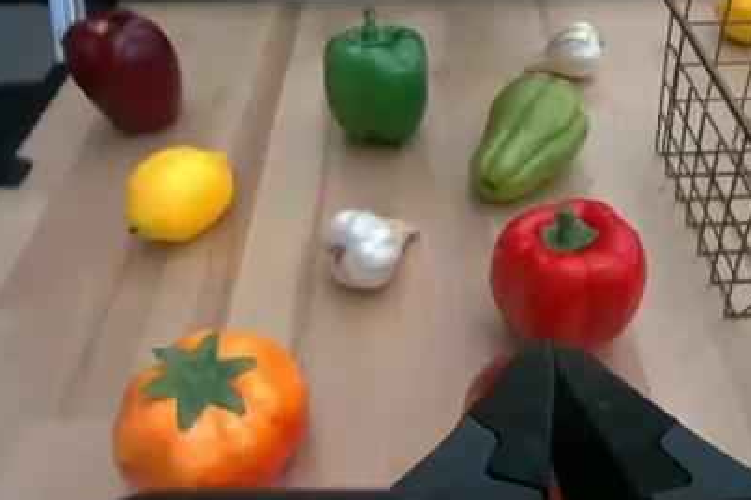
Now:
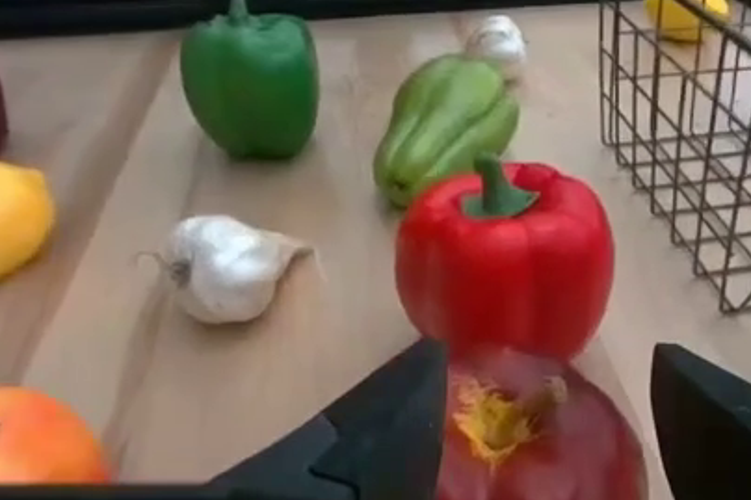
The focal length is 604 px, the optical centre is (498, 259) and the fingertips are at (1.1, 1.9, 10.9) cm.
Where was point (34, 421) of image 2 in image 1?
[271, 357]
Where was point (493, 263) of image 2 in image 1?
[561, 285]
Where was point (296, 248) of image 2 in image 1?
[410, 232]
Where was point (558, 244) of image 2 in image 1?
[606, 277]
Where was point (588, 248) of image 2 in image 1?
[627, 278]
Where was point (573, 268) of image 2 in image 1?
[615, 291]
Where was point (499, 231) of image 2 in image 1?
[567, 263]
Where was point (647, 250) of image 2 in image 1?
[677, 257]
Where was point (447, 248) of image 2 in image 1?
[530, 270]
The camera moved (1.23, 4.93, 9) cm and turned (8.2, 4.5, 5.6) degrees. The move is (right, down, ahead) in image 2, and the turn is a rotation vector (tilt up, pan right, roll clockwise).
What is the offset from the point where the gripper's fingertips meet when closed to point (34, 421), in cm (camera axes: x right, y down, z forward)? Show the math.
In image 1: (271, 357)
Lens distortion: small
Without the rotation = (271, 357) rotated by (-8.2, -4.5, -5.6) degrees = (221, 479)
Shift in x = 221 - 34 = 187 px
Pixels from centre = 221 - 498 = -277 px
Depth = (focal length * move right - pixels from centre * move ahead) / shift = (604 * 1.23 - (-277) * 9) / 187 = (742.92 - (-2493)) / 187 = 3235.92 / 187 = 17.3 cm
Right of the camera ~ -13.5 cm
Down from the camera ~ 4.7 cm
From the fingertips = (right, down, depth) - fingertips = (-13.5, 4.7, 17.3) - (1.1, 1.9, 10.9) = (-14.6, 2.8, 6.4) cm
Between the fingers? no
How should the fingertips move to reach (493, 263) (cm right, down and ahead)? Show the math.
In image 1: (561, 285)
Lens distortion: small
Without the rotation = (561, 285) rotated by (-8.2, -4.5, -5.6) degrees = (520, 368)
Shift in y = 368 - 263 = 105 px
Pixels from centre = 368 - 259 = 109 px
Depth = (focal length * move down - pixels from centre * move ahead) / shift = (604 * 4.93 - 109 * 9) / 105 = (2977.72 - 981) / 105 = 1996.72 / 105 = 19.0 cm
Right of the camera = (x - centre x) * depth / focal length = (493 - 498) * 19.0 / 604 = -0.2 cm
Down from the camera = (y - centre y) * depth / focal length = (263 - 259) * 19.0 / 604 = 0.1 cm
From the fingertips = (right, down, depth) - fingertips = (-0.2, 0.1, 19.0) - (1.1, 1.9, 10.9) = (-1.3, -1.8, 8.1) cm
Between the fingers? no
